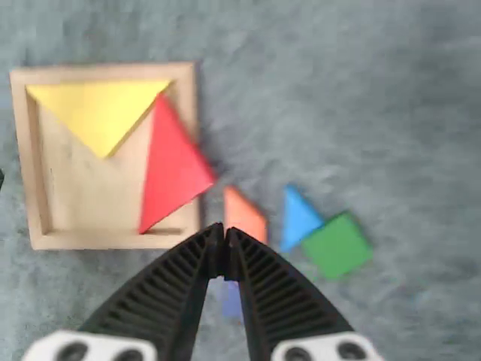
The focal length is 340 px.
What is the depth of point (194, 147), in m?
0.209
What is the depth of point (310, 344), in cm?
7.5
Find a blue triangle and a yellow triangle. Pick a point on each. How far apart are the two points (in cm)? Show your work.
Blue triangle: pixel (300, 218), depth: about 22.4 cm
Yellow triangle: pixel (98, 109), depth: about 21.8 cm
Difference across the image: about 14.8 cm
Depth difference = 22.4 - 21.8 = 0.6 cm
Total distance = sqrt(difference across the image^2 + depth difference^2) = sqrt(14.8^2 + 0.6^2) = 14.8 cm
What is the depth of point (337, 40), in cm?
20.6
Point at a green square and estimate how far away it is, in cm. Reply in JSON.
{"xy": [336, 244], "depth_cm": 22.4}
